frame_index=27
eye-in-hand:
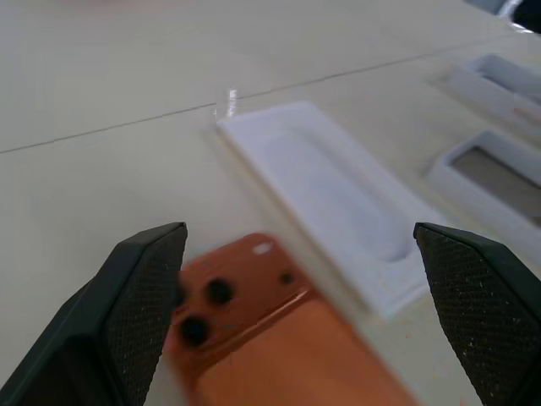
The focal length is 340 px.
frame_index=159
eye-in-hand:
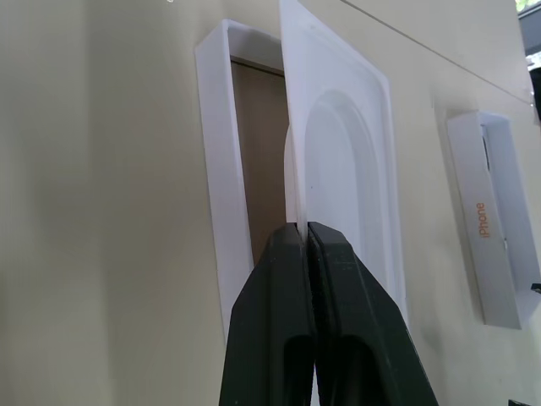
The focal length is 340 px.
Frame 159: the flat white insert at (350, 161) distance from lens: 0.167 m
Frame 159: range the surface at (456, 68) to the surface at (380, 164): 0.246 m
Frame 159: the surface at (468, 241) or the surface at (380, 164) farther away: the surface at (468, 241)
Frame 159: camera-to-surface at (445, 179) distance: 0.298 m
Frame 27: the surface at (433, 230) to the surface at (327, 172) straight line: 0.139 m
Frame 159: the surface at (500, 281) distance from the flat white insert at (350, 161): 0.239 m
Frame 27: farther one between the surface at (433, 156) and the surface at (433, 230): the surface at (433, 156)
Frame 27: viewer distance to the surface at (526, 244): 0.219 m
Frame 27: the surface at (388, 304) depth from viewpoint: 0.166 m
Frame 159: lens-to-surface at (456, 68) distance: 0.348 m
